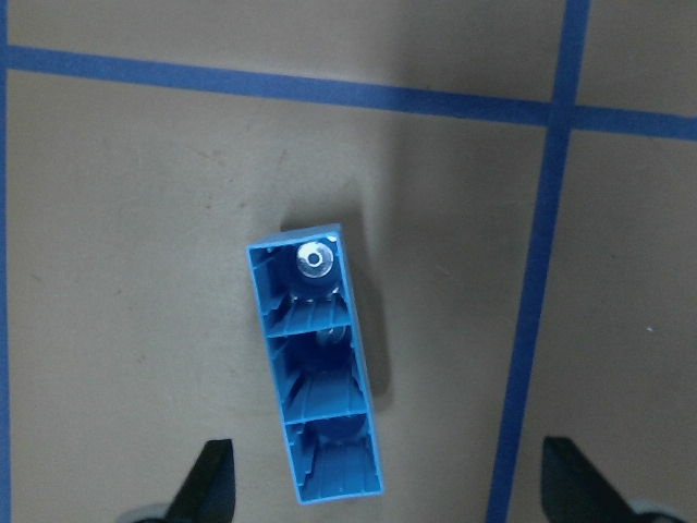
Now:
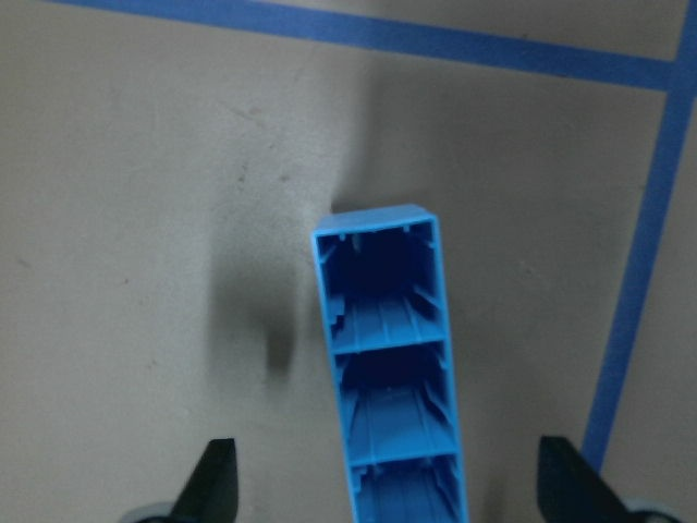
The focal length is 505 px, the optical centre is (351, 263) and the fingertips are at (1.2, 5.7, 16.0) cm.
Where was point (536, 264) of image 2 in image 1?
[450, 268]
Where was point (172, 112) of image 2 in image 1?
[151, 156]
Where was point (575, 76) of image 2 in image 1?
[470, 117]
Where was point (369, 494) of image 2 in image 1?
[311, 454]
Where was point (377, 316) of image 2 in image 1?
[307, 310]
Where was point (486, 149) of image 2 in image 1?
[402, 178]
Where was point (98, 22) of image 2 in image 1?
[92, 87]
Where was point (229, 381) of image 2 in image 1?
[204, 371]
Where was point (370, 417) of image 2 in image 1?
[308, 390]
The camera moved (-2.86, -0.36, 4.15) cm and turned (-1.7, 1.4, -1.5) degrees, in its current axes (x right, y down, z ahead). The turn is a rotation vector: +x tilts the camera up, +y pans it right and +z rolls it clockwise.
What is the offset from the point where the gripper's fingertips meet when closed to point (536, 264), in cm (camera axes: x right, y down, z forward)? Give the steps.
Same point in image 1: (450, 268)
Lens distortion: small
With the camera's turn undone = (450, 268) rotated by (1.7, -1.4, 1.5) degrees = (437, 255)
Disparity in x = 437 - 536 = -99 px
Pixels from centre = 437 - 351 = 86 px
Depth = (focal length × move right - pixels from centre × move ahead) / disparity = (505 × (-2.86) - 86 × 4.15) / (-99) = (-1444.3 - 356.9) / (-99) = -1801.2 / (-99) = 18.2 cm
Right of the camera = (x - centre x) × depth / focal length = (536 - 351) × 18.2 / 505 = 6.7 cm
Down from the camera = (y - centre y) × depth / focal length = (264 - 263) × 18.2 / 505 = 0.0 cm
Offset = (right, down, depth) - fingertips = (6.7, 0.0, 18.2) - (1.2, 5.7, 16.0) = (5.5, -5.7, 2.2) cm
Would the fingertips close on that exact spot? no
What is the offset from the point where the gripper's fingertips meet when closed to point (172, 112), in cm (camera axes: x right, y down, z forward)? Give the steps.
Same point in image 1: (151, 156)
Lens distortion: small
With the camera's turn undone = (151, 156) rotated by (1.7, -1.4, 1.5) degrees = (138, 134)
Disparity in x = 138 - 172 = -34 px
Pixels from centre = 138 - 351 = -213 px
Depth = (focal length × move right - pixels from centre × move ahead) / disparity = (505 × (-2.86) - (-213) × 4.15) / (-34) = (-1444.3 - (-883.95)) / (-34) = -560.35 / (-34) = 16.5 cm
Right of the camera = (x - centre x) × depth / focal length = (172 - 351) × 16.5 / 505 = -5.8 cm
Down from the camera = (y - centre y) × depth / focal length = (112 - 263) × 16.5 / 505 = -4.9 cm
Offset = (right, down, depth) - fingertips = (-5.8, -4.9, 16.5) - (1.2, 5.7, 16.0) = (-7.0, -10.6, 0.5) cm
Would the fingertips close on that exact spot? no
